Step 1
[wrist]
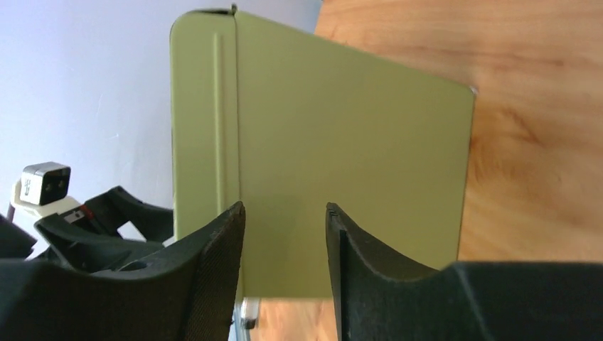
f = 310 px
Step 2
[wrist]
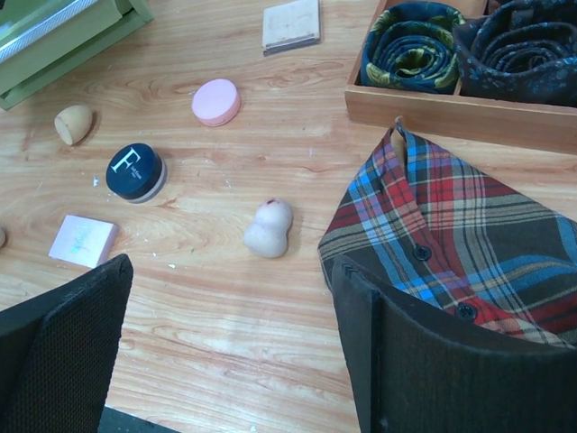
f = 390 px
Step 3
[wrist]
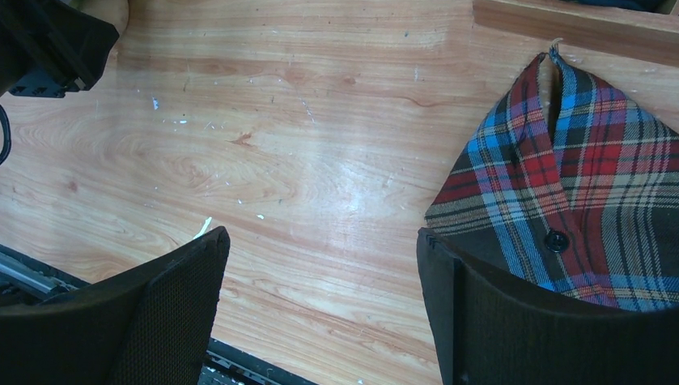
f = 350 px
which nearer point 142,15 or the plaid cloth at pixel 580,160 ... plaid cloth at pixel 580,160
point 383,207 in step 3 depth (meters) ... 0.268
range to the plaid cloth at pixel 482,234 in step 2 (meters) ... 0.309
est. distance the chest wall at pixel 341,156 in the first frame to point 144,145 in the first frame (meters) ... 0.542
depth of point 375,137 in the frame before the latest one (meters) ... 0.374
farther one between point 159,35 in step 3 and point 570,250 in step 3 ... point 159,35 in step 3
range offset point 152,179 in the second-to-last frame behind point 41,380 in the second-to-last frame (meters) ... 0.323
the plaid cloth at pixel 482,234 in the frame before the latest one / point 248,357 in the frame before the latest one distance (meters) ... 0.208
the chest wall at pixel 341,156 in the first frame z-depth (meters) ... 0.173
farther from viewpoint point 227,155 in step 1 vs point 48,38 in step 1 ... point 48,38 in step 1
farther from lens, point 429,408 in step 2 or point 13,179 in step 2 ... point 13,179 in step 2
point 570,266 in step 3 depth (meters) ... 0.209
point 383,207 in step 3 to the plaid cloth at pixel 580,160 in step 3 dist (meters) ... 0.130
